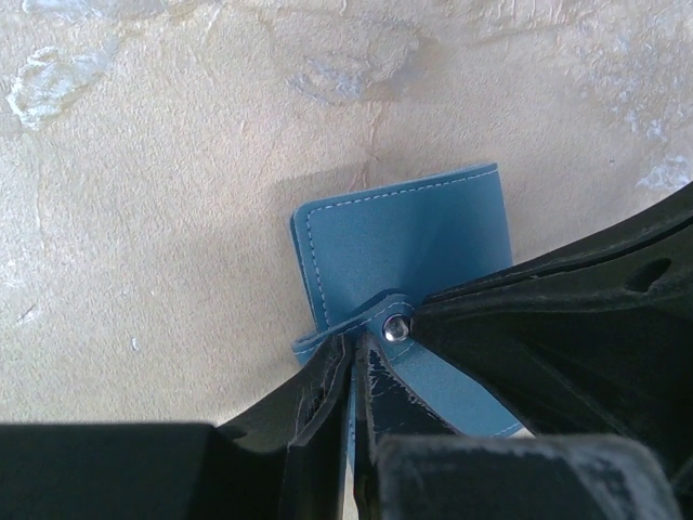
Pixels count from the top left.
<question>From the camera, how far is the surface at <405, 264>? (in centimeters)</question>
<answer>Around 15.4 cm</answer>
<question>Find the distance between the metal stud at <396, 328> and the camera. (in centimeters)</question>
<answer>Around 15.2 cm</answer>
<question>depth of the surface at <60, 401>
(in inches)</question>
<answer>Around 5.7 in</answer>
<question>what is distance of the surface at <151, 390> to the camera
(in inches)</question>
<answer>Around 5.9 in</answer>
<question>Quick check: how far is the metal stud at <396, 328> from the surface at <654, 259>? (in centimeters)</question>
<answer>Around 8.2 cm</answer>
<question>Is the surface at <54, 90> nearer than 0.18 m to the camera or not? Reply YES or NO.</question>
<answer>YES</answer>
